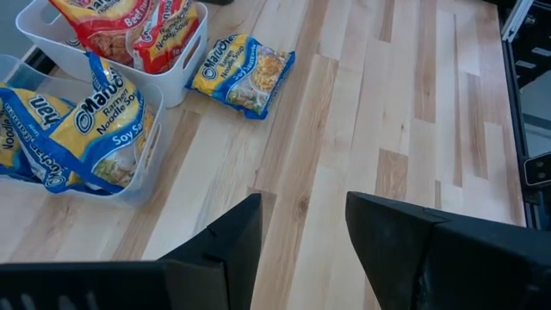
(1) How far off is the white bin at [46, 41] from the fingertips in each gripper direction?
(A) 28.7 centimeters to the right, 7.3 centimeters down, 25.9 centimeters forward
(B) 28.7 centimeters to the left, 7.3 centimeters down, 25.9 centimeters forward
(C) 28.7 centimeters to the right, 7.3 centimeters up, 25.9 centimeters forward
(D) 28.7 centimeters to the left, 7.3 centimeters up, 25.9 centimeters forward
Solution: (D) 28.7 centimeters to the left, 7.3 centimeters up, 25.9 centimeters forward
(2) My fingers need to get to the blue-trimmed crinkly plastic noodle packet at [244, 70]. Left or right, up or down, forward or back, by how much each?
(A) 6.1 centimeters to the left, 3.7 centimeters down, 32.5 centimeters forward
(B) 6.1 centimeters to the right, 3.7 centimeters down, 32.5 centimeters forward
(C) 6.1 centimeters to the right, 3.7 centimeters up, 32.5 centimeters forward
(D) 6.1 centimeters to the left, 3.7 centimeters up, 32.5 centimeters forward
Solution: (D) 6.1 centimeters to the left, 3.7 centimeters up, 32.5 centimeters forward
